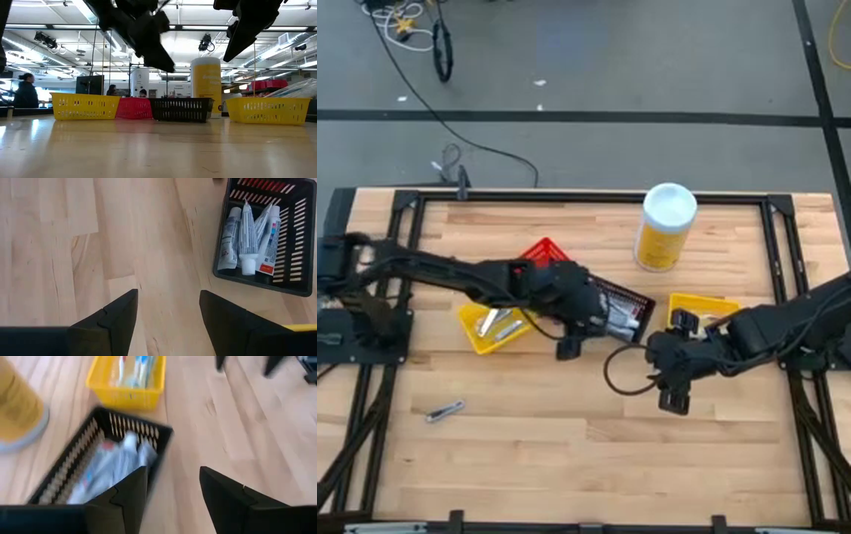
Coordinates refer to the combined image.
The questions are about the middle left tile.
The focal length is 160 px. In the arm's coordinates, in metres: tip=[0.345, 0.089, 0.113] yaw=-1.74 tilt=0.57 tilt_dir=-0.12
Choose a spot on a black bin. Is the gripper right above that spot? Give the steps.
Black bin: at (292, 278)
Going straight down, the gripper lands at: (167, 298)
Gap right in the picture ≈ 0.157 m
Gap up in the picture ≈ 0.024 m
Picture right, in the arm's axes = (cos(yaw), sin(yaw)) = (cos(-1.74), sin(-1.74)) = (-0.168, -0.986)
Picture up, in the arm's axes = (-sin(yaw), cos(yaw)) = (0.986, -0.168)
Move = gap right · picture right + gap up · picture up = 0.157 · (-0.168, -0.986) + 0.024 · (0.986, -0.168) = (-0.003, -0.159) m
New position = tip + move = (0.345, 0.089) + (-0.003, -0.159) = (0.342, -0.070) m
Length of the move = √((-0.003)² + (-0.159)²) = 0.159 m
Lined up (within 0.02 m)? 0.159 ≥ 0.02, so no
